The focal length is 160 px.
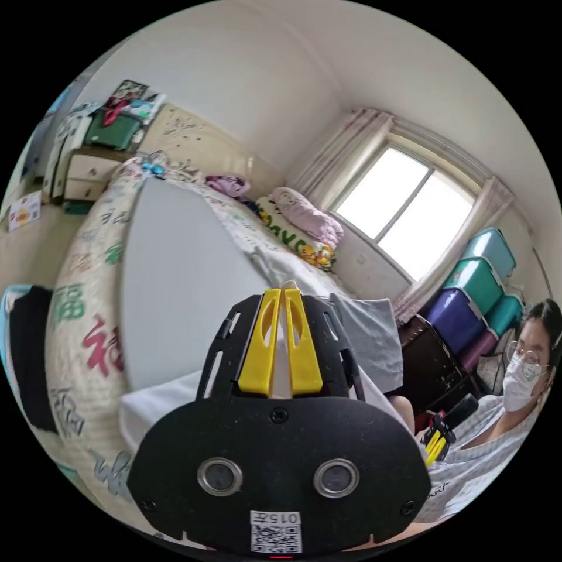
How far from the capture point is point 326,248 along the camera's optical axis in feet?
5.997

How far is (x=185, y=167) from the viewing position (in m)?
1.353

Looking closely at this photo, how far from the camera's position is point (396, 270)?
1.883 metres

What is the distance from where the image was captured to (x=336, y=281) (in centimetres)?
207.2

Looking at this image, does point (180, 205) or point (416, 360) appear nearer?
point (180, 205)

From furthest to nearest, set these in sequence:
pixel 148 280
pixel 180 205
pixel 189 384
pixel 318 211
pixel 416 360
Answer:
pixel 318 211, pixel 416 360, pixel 180 205, pixel 148 280, pixel 189 384

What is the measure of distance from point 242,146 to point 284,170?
102.6 cm

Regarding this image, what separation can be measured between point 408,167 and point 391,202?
0.794 m

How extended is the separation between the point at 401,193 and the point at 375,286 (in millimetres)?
1571

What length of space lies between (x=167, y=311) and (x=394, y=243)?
2.652 metres

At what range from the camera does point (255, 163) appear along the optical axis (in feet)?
7.368

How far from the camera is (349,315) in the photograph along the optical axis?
694mm

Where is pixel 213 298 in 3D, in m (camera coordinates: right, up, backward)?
(-0.209, -0.038, -0.469)

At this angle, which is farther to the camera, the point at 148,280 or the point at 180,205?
the point at 180,205

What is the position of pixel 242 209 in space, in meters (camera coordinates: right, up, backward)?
(-0.487, 0.920, -1.843)

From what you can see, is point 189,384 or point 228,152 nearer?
point 189,384

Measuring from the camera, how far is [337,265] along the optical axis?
234.3cm

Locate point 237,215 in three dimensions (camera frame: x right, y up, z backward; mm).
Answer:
(-446, 692, -1494)

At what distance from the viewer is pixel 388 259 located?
1.953 meters

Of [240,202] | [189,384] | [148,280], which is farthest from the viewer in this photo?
[240,202]

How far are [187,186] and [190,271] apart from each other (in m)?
1.361

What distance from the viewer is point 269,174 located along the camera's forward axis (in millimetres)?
2565

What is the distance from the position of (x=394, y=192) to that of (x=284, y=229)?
1935mm
